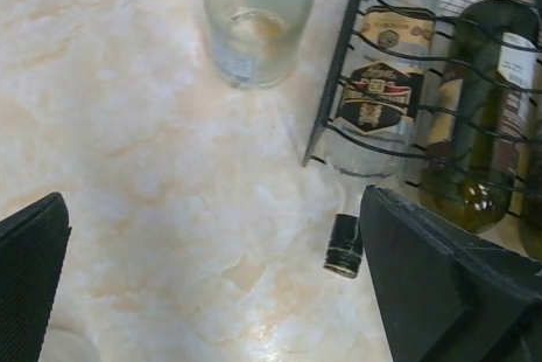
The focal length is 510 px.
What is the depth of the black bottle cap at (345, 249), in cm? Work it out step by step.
Real span ≈ 4.9 cm
Edges: (339, 274), (353, 216)
Span in the image = √((353 − 339)² + (274 − 216)²) = 60 px
Distance from the camera = focal length × real span ÷ span in the image = 510 × 4.9 ÷ 60 = 41.6 cm
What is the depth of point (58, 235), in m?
0.137
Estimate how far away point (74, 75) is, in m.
0.527
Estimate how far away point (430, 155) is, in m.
0.430
